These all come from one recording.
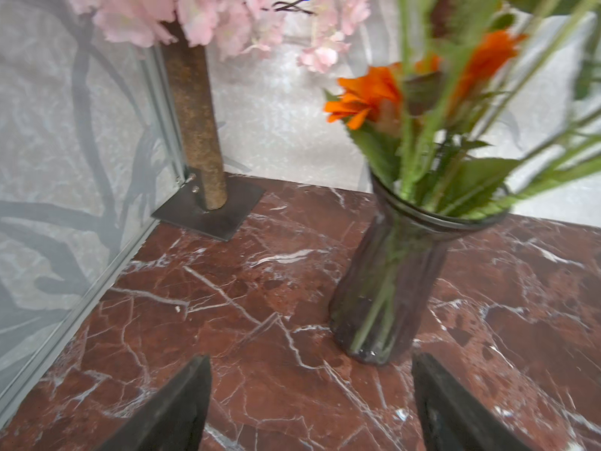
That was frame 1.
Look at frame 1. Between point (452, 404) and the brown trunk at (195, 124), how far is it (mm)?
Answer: Somewhere around 376 mm.
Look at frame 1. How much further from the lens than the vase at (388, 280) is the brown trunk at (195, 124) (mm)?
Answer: It's 135 mm farther away.
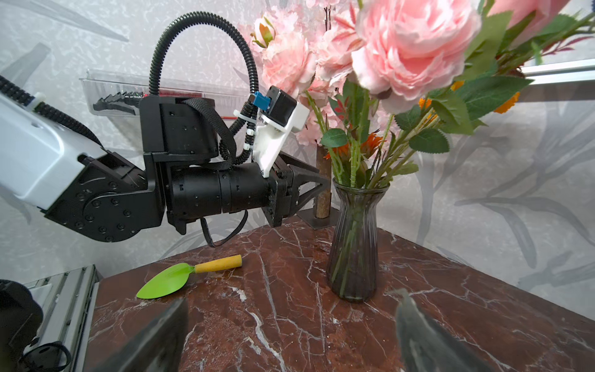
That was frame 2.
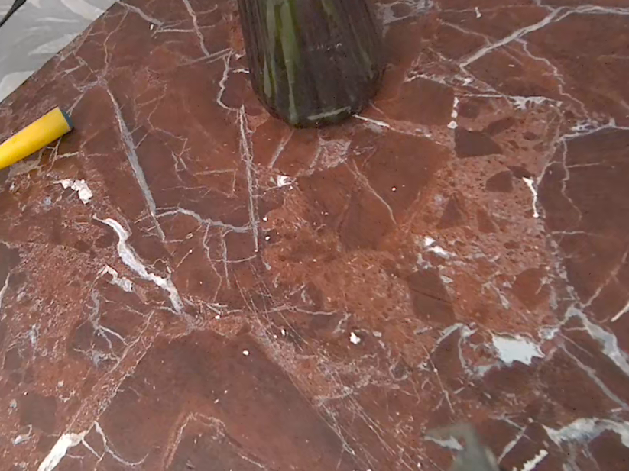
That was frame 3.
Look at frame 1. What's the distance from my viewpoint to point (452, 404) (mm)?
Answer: 66 mm or so.
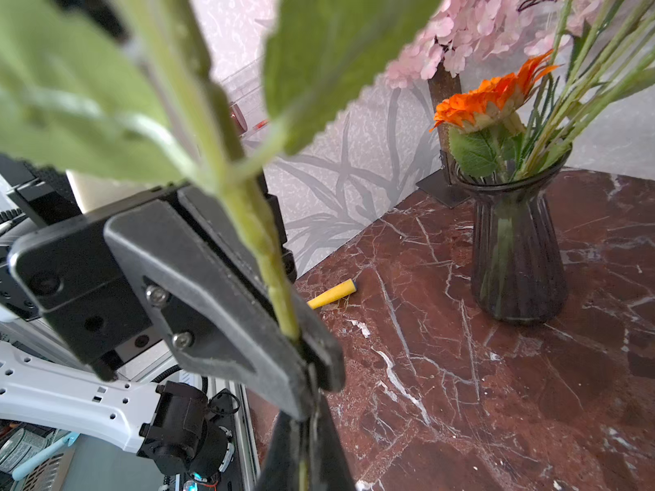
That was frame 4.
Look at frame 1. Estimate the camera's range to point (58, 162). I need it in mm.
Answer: The camera is 324 mm from point (58, 162).
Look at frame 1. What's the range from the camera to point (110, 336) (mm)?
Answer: Somewhere near 297 mm.
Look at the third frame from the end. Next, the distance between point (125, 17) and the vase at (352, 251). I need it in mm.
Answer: roughly 649 mm
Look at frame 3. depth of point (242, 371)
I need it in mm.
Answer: Approximately 319 mm.
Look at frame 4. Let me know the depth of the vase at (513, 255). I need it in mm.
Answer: Around 340 mm.
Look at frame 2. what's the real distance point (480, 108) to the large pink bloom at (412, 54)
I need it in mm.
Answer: My estimate is 121 mm.
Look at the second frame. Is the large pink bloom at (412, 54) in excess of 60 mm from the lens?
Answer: Yes
